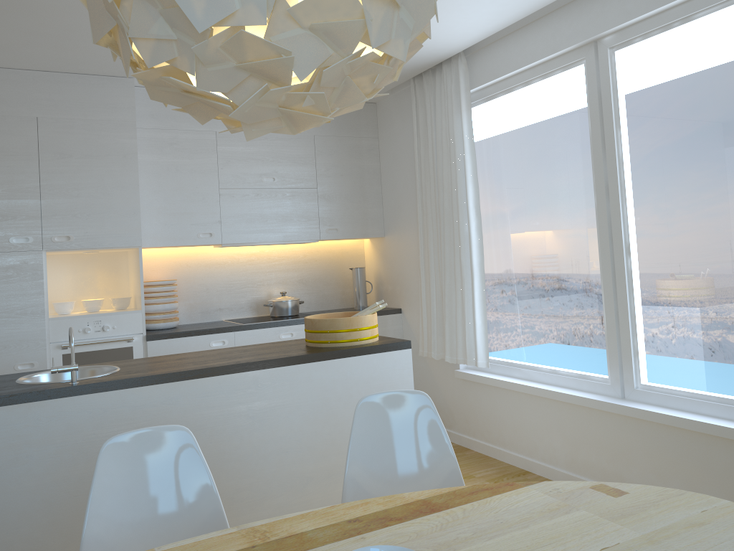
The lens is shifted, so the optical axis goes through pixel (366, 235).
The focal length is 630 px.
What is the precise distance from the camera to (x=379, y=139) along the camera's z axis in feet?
17.8

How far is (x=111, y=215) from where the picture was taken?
4212 millimetres

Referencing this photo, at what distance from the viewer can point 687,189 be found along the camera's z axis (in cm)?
302

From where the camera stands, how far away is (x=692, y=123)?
2982mm

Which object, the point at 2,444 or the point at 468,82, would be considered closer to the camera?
the point at 2,444

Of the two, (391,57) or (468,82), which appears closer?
(391,57)

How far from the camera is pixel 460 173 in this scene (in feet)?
14.2

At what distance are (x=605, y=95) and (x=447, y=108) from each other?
4.11 ft

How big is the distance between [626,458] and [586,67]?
82.1 inches

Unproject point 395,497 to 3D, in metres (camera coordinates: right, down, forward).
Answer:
(0.07, 0.69, 1.68)

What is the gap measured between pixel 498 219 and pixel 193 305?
8.07ft

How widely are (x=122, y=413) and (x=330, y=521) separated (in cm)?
129

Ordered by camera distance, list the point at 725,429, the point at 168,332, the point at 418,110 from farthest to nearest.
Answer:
the point at 418,110 → the point at 168,332 → the point at 725,429

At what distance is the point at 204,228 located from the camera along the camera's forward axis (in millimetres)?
4696

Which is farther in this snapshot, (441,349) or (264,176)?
(264,176)

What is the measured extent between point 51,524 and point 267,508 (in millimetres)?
842

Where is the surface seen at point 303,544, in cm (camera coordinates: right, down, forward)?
(-14, 70, 143)

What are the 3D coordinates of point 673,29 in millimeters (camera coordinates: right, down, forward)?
(1472, -987, 3047)

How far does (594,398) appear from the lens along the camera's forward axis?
11.1 feet

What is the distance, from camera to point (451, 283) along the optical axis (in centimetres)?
439

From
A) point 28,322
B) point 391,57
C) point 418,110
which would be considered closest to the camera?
point 391,57

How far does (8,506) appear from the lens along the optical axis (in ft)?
7.54

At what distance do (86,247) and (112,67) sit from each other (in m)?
1.18
